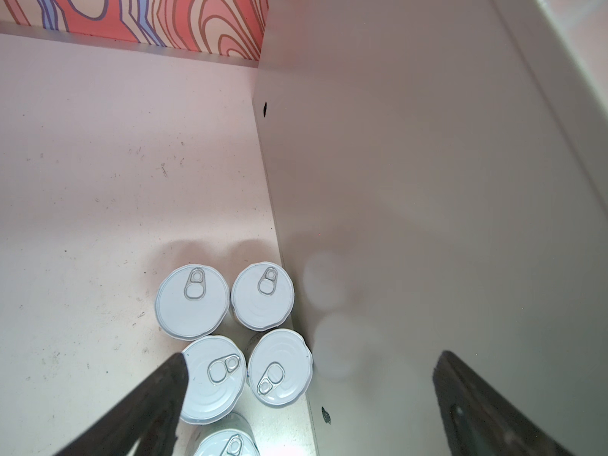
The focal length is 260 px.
Next, the distance between the spot at (269, 216) and the spot at (86, 143). [inches]
About 10.5 inches
Between the spot at (59, 208) and the spot at (545, 136), which is at greater depth?
The spot at (59, 208)
From the camera, how far is the spot at (146, 278), in inches?
About 12.9 inches
How long would a straight line from the spot at (59, 208) to the spot at (40, 275) be, in inches?
About 3.0 inches
the spot at (269, 216) further than 8 inches from cam
Write 1 for yes and 0 for no.
1
Give the depth of the spot at (86, 143) relative to the camera. [inches]
About 14.0 inches
At what distance from the camera does the spot at (93, 416) appear, in inches?
About 10.8 inches
Calculate the distance from the spot at (545, 136) to the spot at (146, 278). [inches]
About 15.1 inches
